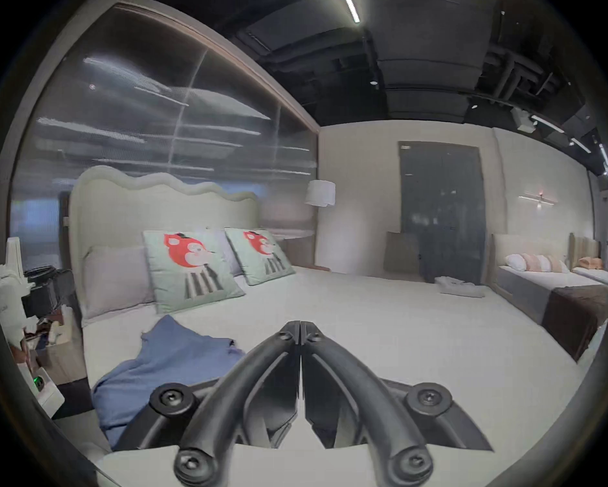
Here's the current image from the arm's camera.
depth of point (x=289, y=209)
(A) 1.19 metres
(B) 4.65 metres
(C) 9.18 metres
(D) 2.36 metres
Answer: D
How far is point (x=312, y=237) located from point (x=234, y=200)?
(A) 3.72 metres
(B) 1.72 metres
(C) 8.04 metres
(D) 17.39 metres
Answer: B
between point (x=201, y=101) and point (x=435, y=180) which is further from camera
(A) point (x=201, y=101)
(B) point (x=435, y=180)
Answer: B
